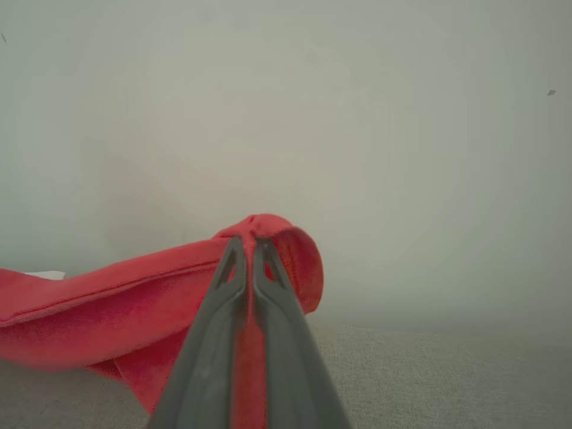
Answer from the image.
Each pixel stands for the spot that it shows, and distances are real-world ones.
the spot at (301, 163)–the spot at (284, 67) distance: 0.098 m
the spot at (269, 151) depth value: 0.336 m
depth reading for the spot at (70, 404): 0.173 m
3D dist the spot at (70, 404) to the spot at (269, 151): 0.288 m
direct distance the spot at (322, 238)–the spot at (157, 224): 0.222 m
nearest to cam (the spot at (322, 238)|the spot at (284, 67)): the spot at (284, 67)
the spot at (301, 163) z-depth: 0.340 m
